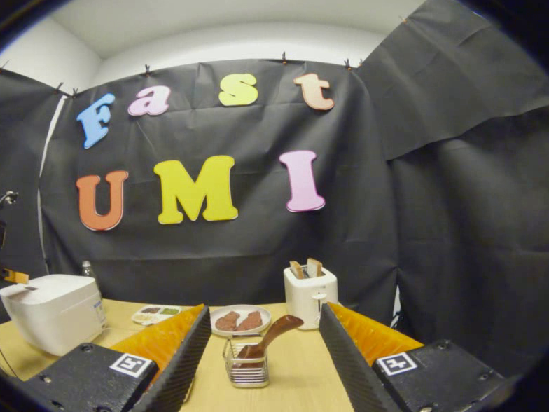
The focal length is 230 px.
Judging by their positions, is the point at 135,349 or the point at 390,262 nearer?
the point at 135,349

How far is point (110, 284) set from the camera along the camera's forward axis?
760 millimetres

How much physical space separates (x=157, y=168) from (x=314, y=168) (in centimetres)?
69.9

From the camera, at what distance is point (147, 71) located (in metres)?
0.971

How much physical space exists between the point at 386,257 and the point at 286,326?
2.619 ft

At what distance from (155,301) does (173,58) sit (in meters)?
1.598

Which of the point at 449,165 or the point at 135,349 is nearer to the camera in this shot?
the point at 135,349

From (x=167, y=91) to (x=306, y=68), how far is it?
80.6 centimetres

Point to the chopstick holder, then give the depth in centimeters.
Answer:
(246,371), 30.7 centimeters

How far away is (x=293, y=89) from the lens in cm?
106.4

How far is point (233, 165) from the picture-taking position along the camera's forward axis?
3.137ft

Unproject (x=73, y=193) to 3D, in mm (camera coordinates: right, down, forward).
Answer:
(-998, -98, 799)

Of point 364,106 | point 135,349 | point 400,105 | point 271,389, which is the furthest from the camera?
point 364,106

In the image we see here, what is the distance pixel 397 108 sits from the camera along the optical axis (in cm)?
88.4

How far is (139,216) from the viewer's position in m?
0.865

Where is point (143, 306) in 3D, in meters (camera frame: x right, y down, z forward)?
(-0.515, 0.443, 0.701)

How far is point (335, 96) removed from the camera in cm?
108.2

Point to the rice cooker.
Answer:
(54, 312)

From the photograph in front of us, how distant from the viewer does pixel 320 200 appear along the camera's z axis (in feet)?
3.153
